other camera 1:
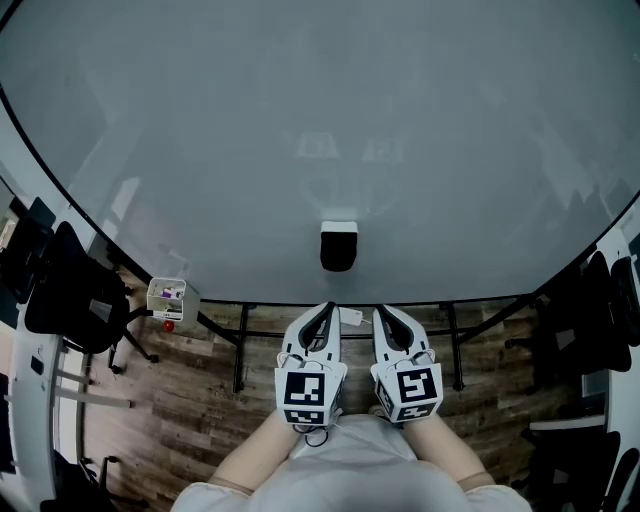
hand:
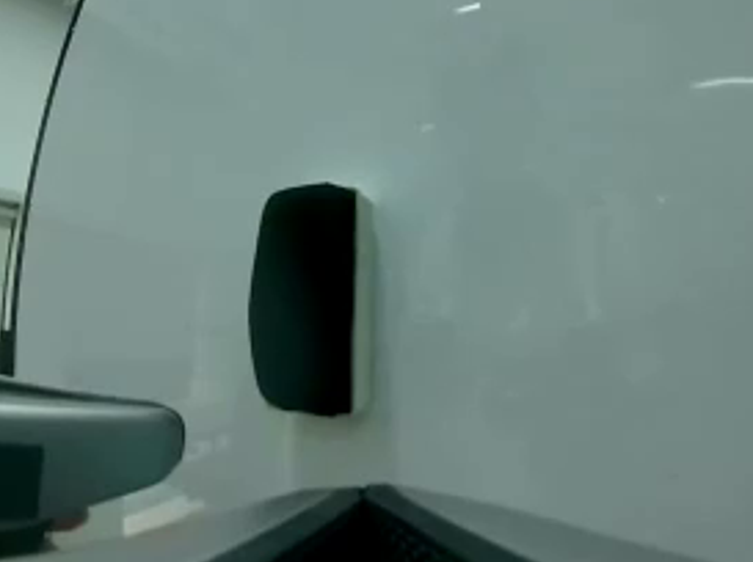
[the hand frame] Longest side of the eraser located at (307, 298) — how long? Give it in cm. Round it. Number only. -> 11
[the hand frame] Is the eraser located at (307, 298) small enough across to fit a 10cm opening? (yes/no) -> yes
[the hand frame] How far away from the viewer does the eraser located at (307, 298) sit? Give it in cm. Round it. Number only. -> 19
